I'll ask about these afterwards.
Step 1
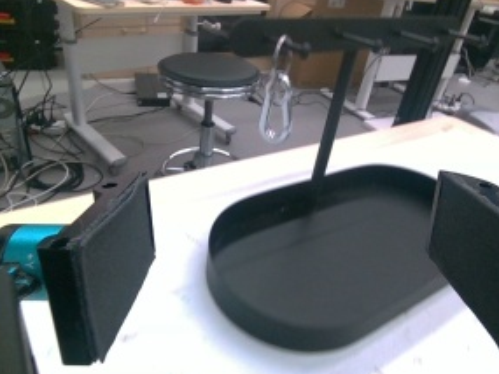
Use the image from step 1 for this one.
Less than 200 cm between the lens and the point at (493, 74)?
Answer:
no
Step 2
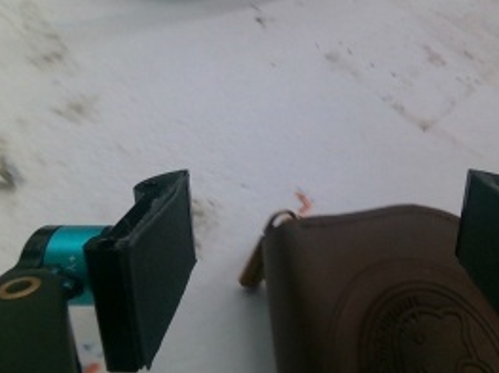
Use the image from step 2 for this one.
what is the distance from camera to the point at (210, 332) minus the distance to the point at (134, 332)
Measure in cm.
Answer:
around 6.3 cm
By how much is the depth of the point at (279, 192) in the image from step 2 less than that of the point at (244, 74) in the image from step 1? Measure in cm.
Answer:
96.3 cm
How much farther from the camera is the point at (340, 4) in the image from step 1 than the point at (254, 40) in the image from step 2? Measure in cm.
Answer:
214.2 cm
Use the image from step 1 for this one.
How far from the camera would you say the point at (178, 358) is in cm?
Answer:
around 24.9 cm
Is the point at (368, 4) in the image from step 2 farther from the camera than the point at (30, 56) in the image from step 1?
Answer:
no
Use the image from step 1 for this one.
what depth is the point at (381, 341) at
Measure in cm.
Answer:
around 27.7 cm
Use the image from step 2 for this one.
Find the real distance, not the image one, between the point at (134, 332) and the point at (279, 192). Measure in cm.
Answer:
around 11.0 cm
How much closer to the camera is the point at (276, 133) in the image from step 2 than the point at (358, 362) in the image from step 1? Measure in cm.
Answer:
6.4 cm
